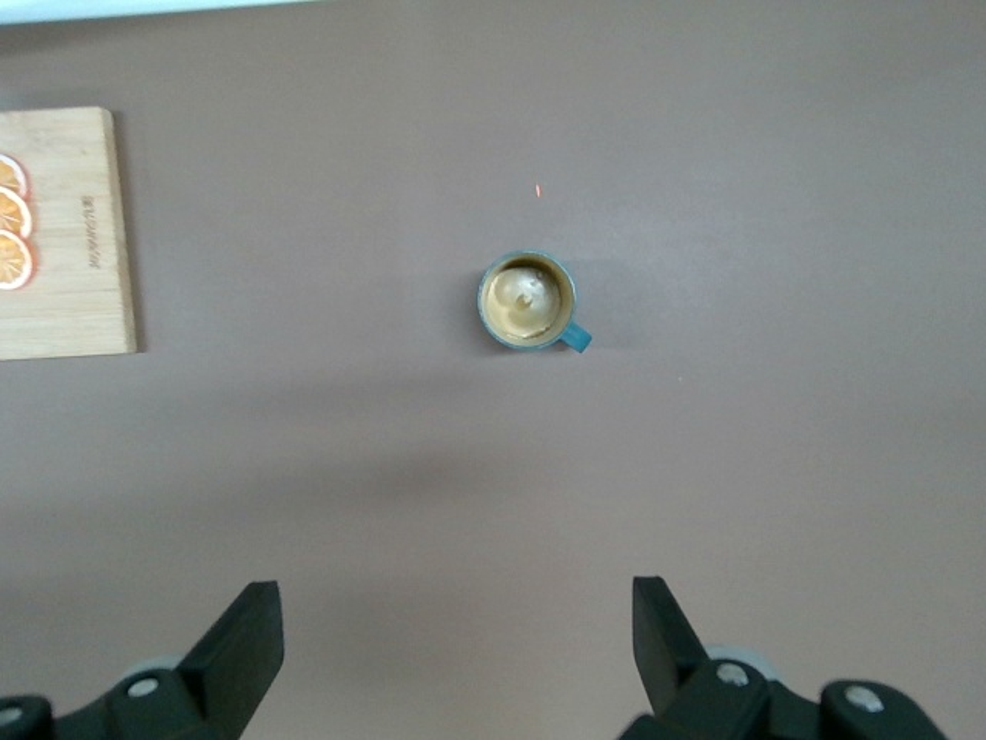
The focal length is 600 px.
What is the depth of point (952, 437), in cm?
58.3
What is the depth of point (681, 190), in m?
0.570
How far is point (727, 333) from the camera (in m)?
0.582
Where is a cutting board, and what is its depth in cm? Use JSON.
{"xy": [73, 309], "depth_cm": 58.7}
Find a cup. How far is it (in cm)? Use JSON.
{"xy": [526, 299], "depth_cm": 58.2}
